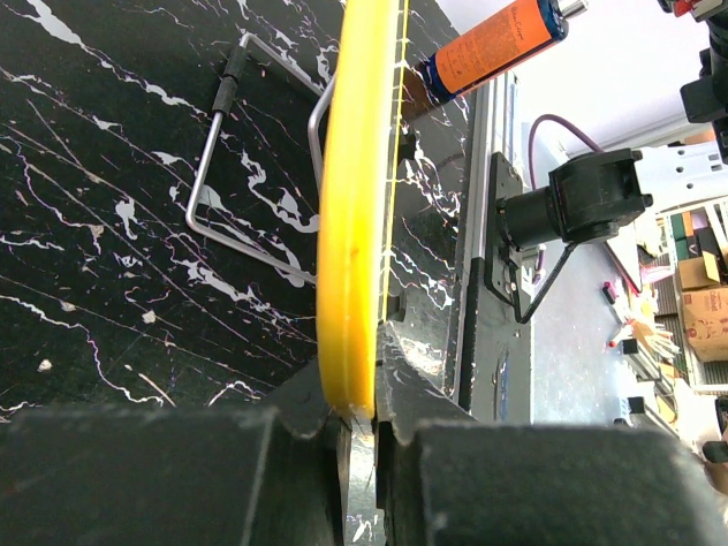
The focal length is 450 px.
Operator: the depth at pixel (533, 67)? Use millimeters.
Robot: Roughly 703 millimeters
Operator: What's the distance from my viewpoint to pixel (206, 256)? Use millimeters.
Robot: Roughly 259 millimeters
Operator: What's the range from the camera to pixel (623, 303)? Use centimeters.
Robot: Roughly 88 centimeters
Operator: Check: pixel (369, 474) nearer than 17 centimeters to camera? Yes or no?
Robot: No
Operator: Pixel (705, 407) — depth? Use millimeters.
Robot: Roughly 1078 millimeters
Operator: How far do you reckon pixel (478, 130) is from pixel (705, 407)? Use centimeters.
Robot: Roughly 99 centimeters
